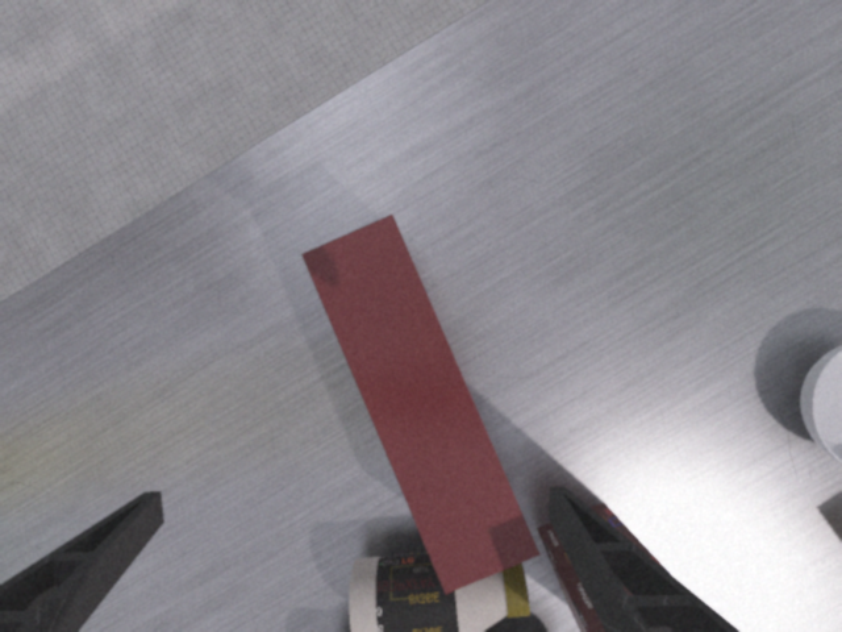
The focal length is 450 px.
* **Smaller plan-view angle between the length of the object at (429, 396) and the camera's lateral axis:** 67°
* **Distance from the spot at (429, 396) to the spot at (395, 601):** 12 centimeters
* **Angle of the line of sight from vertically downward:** 2°
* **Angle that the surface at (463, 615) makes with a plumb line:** 88°
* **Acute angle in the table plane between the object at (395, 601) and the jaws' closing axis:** 6°
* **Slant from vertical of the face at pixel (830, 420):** 90°
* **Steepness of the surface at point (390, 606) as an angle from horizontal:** 19°
